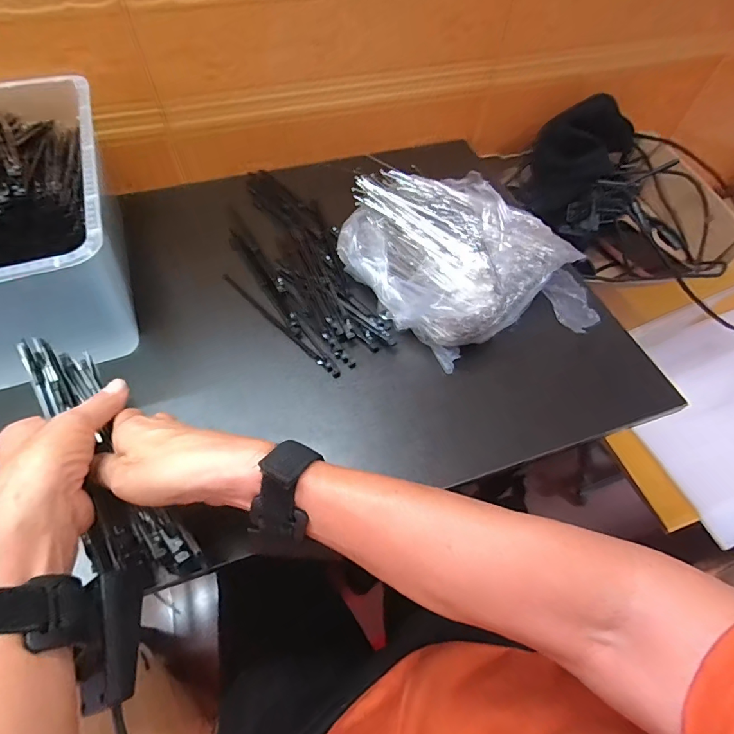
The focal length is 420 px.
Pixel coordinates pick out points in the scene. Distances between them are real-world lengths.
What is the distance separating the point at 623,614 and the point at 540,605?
0.117 feet

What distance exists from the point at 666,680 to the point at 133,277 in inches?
24.69

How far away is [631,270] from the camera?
24.09 inches

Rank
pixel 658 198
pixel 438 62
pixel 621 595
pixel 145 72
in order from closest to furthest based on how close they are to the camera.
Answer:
pixel 621 595
pixel 145 72
pixel 438 62
pixel 658 198

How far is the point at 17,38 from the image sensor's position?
42.4cm

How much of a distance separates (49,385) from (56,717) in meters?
0.231

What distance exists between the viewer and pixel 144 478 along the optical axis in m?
0.255

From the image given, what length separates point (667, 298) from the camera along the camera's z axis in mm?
803

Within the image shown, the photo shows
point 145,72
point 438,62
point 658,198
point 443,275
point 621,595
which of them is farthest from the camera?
point 658,198

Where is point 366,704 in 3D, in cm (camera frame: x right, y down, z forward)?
(-0.1, 28.2, 35.3)

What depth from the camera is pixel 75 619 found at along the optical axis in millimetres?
214

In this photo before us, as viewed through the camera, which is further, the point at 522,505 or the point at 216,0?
the point at 522,505

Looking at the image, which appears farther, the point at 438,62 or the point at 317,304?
the point at 438,62

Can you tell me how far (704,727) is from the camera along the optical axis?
0.161 metres

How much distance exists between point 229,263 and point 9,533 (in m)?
0.445

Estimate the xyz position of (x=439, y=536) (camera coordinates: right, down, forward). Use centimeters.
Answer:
(3.8, 8.8, 22.0)

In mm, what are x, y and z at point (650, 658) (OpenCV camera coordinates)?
(125, 129, 187)

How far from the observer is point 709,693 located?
16.3cm

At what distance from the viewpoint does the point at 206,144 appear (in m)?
0.563

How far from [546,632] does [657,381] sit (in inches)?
13.17

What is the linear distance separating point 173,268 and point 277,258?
15.7cm

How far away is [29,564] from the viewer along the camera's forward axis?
0.711ft

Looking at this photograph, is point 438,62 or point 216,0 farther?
point 438,62
